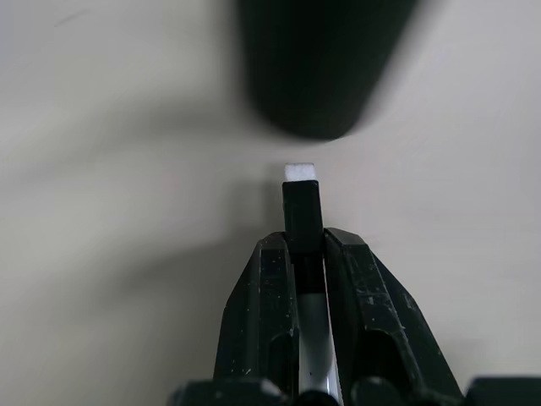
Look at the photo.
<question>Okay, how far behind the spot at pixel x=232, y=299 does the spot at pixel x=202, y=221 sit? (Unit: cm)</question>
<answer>4.5 cm</answer>
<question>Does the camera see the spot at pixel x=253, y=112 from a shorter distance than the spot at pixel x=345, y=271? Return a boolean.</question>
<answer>false</answer>
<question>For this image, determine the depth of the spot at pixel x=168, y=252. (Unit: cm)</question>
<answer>11.1 cm</answer>
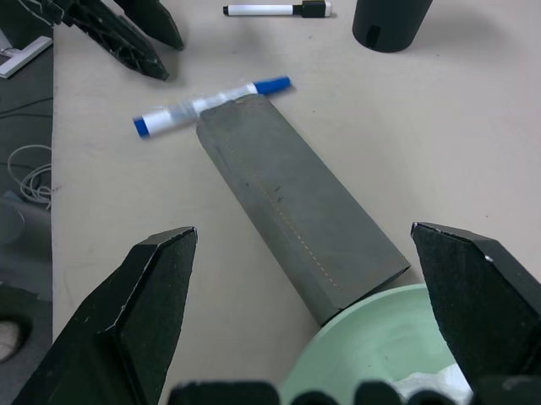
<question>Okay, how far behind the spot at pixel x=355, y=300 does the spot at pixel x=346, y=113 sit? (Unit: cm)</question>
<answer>9.2 cm</answer>
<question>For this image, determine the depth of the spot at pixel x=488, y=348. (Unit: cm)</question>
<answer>6.5 cm</answer>
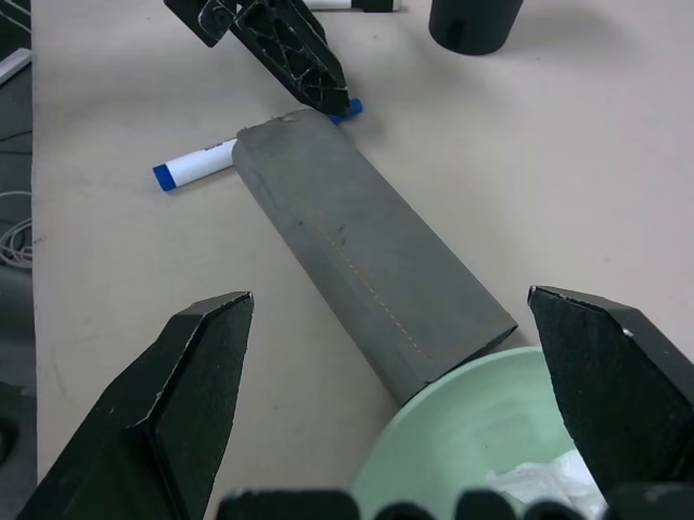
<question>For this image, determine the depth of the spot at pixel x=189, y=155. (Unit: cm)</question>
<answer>19.8 cm</answer>
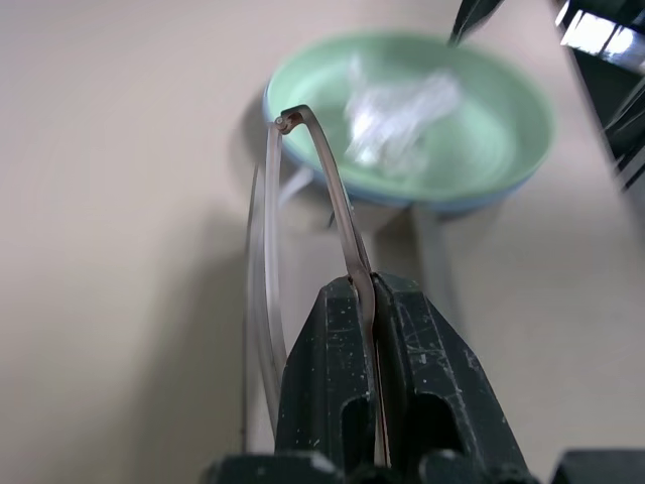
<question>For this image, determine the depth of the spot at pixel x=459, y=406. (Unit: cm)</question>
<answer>5.9 cm</answer>
